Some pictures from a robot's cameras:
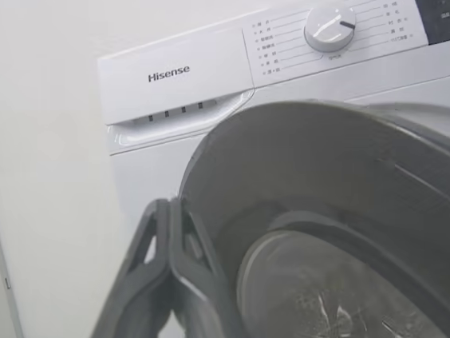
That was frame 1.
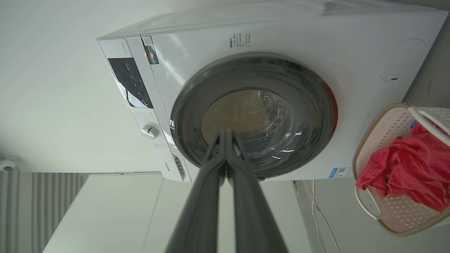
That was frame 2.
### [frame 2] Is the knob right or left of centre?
Left.

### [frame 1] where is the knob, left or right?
Right.

